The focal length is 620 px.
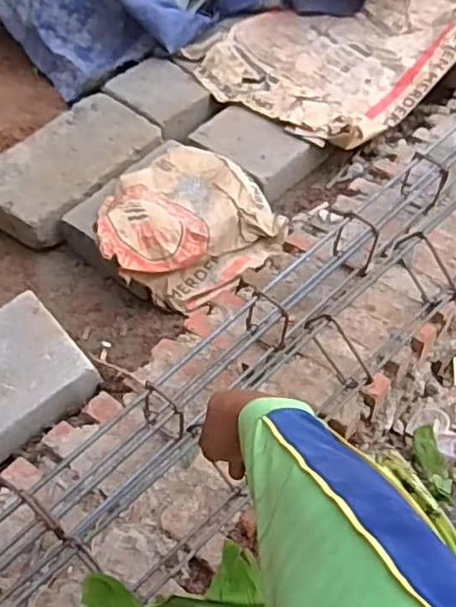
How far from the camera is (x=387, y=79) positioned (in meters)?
1.39

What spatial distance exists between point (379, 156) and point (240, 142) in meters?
0.29

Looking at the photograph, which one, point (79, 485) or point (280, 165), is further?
point (280, 165)

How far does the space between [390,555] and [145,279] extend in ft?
2.75

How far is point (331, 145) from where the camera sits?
4.391ft

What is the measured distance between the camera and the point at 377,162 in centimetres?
132.3

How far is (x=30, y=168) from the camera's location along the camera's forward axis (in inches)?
48.48

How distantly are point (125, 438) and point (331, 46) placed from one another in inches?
39.79

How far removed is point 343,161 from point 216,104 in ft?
0.92

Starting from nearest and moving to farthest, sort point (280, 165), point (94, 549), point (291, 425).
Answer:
1. point (291, 425)
2. point (94, 549)
3. point (280, 165)

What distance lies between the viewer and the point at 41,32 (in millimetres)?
1515

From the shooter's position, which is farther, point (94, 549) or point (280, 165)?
point (280, 165)

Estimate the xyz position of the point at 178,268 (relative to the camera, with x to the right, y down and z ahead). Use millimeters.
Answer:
(-82, -47, 1087)

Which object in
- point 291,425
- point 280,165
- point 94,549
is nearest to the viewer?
point 291,425

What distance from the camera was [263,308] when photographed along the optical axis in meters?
1.03

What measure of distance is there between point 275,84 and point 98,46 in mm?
425

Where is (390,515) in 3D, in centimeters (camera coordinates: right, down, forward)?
(8.1, 10.5, 29.0)

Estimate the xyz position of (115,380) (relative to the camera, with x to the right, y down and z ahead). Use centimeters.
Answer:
(-17.6, 12.8, 98.2)

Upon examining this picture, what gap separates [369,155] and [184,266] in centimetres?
51.7

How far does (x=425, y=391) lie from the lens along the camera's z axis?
101.4cm

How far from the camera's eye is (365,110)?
1.35 m

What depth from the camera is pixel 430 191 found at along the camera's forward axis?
1.17 m
